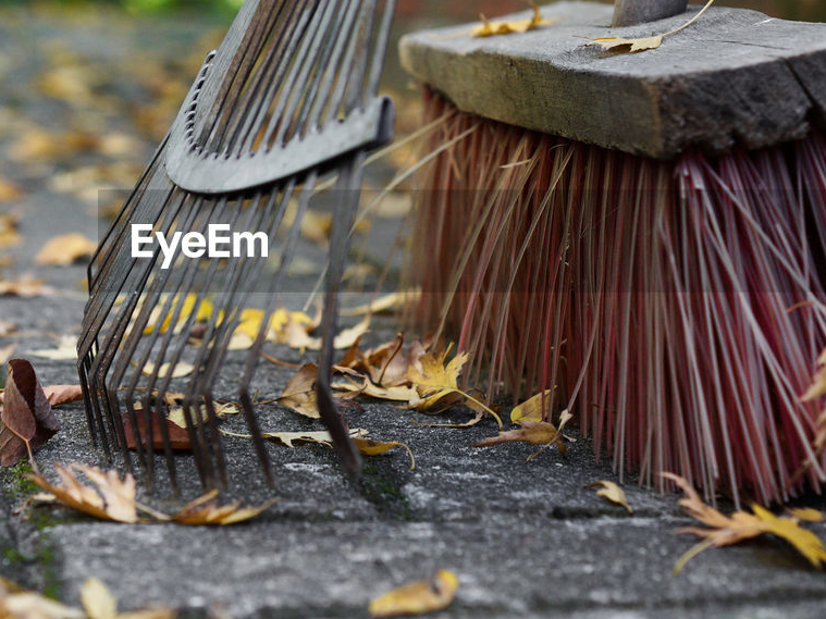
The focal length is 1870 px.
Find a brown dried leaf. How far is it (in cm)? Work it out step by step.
Location: (23, 415)
Edge pixels: (19, 460), (26, 360)
Span in pixels = √((26 - 19)² + (460 - 360)²) = 100 px
Physical span ≈ 5.1 cm
Depth = focal length × physical span / span in pixels = 1870 × 5.1 / 100 = 95.4 cm
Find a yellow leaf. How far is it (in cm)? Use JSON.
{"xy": [743, 528], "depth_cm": 83.7}
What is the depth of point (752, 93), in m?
0.853
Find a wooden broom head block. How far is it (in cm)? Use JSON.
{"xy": [670, 76], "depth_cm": 84.1}
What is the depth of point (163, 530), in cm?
84.5
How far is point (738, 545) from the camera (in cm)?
84.0
